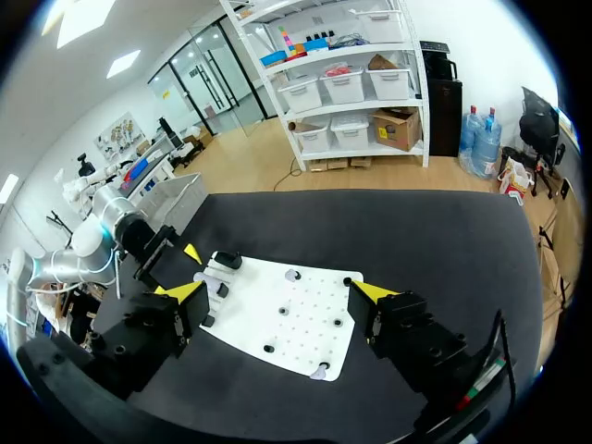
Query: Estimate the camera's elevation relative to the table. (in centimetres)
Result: 27
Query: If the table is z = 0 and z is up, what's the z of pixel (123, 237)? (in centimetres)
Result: 18
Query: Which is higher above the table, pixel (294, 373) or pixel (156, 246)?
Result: pixel (156, 246)
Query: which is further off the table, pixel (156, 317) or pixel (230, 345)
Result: pixel (156, 317)
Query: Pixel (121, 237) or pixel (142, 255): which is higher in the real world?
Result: pixel (121, 237)
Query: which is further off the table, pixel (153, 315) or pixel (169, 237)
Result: pixel (153, 315)
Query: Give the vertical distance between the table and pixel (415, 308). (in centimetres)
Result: 19
